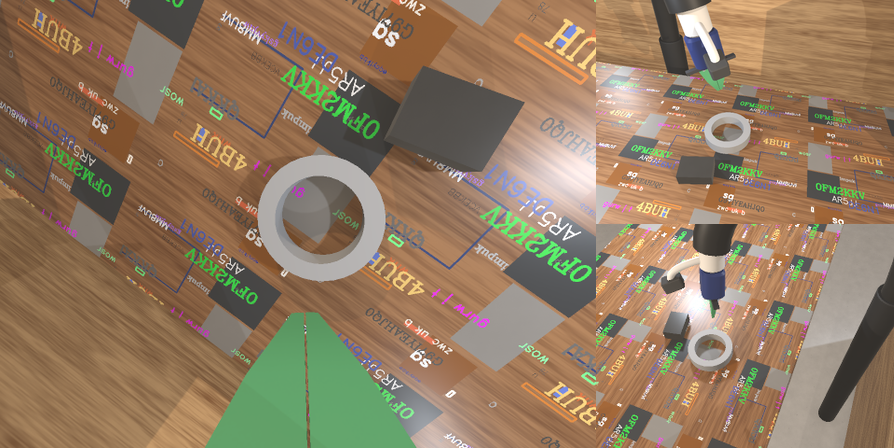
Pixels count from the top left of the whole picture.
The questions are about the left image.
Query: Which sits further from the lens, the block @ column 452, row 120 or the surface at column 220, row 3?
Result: I think the surface at column 220, row 3.
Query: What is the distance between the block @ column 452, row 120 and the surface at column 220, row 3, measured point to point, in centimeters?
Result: roughly 21.1 centimetres
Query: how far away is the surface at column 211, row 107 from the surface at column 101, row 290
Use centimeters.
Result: It comes to 59.7 centimetres.
